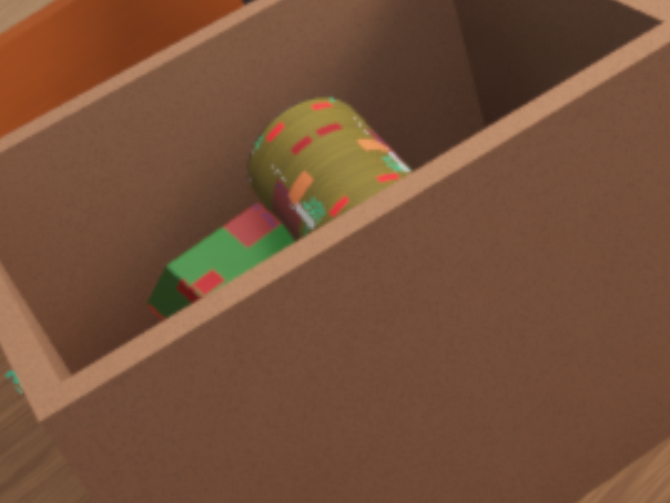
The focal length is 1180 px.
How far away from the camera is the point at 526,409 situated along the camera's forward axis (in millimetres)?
527

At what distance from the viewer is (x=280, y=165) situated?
0.567 m

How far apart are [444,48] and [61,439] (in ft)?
1.104

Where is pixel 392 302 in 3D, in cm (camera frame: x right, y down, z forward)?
(2.2, 2.0, 45.7)

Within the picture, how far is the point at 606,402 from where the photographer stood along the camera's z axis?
553mm

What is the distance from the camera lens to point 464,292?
47.3 cm

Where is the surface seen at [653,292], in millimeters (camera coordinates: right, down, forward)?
(144, 19, 532)

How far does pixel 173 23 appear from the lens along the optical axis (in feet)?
3.207

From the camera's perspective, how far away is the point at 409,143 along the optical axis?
66.8 centimetres

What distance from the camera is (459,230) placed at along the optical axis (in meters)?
0.456

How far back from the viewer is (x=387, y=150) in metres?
0.565

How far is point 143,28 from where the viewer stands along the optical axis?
96.1 centimetres

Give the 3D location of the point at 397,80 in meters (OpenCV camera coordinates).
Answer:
(0.034, -0.093, 0.644)
